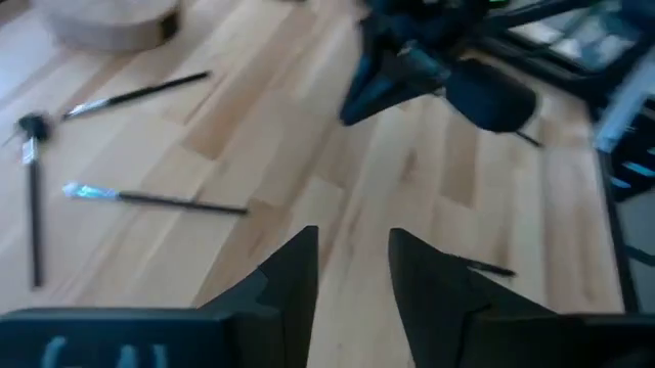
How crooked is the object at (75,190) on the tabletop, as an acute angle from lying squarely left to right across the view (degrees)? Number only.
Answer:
1
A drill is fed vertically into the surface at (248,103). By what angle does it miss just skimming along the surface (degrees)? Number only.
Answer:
90
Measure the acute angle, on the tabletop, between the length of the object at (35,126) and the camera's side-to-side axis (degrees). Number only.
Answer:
66
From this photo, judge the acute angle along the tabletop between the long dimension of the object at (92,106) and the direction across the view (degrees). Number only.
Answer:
37
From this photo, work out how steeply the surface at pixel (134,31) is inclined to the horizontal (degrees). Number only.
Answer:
82
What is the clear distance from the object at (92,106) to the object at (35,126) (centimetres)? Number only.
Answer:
1.4
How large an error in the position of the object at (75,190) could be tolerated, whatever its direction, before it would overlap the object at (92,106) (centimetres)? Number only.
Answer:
7.0
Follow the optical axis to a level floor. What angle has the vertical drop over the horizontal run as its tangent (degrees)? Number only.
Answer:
56
